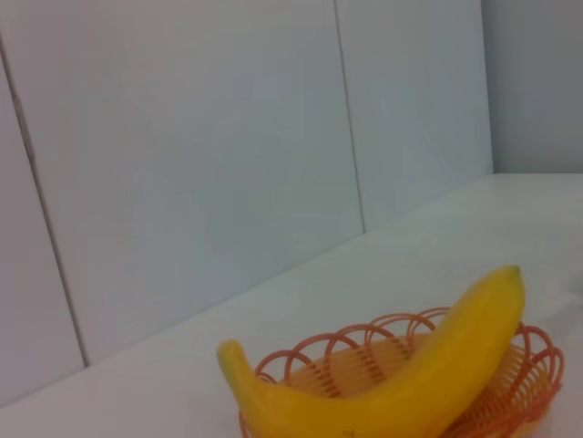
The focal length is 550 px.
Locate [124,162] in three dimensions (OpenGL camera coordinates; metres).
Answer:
(-0.136, 0.050, -0.471)

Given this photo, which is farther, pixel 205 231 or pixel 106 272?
pixel 205 231

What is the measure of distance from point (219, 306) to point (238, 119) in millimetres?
188

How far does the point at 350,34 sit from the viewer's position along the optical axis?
645 millimetres

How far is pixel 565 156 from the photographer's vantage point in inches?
33.44

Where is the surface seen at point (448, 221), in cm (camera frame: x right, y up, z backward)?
(21.0, 0.0, -71.8)

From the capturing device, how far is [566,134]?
838 millimetres

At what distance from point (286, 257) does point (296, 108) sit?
0.542 ft

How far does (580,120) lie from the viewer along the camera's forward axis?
818 millimetres

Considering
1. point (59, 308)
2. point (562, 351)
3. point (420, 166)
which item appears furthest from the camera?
point (420, 166)

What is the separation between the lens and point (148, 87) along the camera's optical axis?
0.476 metres

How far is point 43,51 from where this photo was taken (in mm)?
414

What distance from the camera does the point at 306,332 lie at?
0.472m

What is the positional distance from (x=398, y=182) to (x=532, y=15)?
32.8cm

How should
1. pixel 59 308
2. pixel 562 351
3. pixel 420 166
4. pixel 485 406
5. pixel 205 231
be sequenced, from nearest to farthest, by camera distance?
pixel 485 406 → pixel 562 351 → pixel 59 308 → pixel 205 231 → pixel 420 166

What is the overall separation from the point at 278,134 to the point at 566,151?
0.502 metres

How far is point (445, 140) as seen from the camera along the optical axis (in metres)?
0.822

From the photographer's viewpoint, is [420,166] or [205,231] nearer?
[205,231]

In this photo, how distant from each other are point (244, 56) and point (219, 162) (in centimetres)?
10.7

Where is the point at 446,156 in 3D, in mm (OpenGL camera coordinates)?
(239, 97, -827)

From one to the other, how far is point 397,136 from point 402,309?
318mm

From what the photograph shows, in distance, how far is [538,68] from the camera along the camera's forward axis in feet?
2.740

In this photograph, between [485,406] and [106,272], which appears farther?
[106,272]
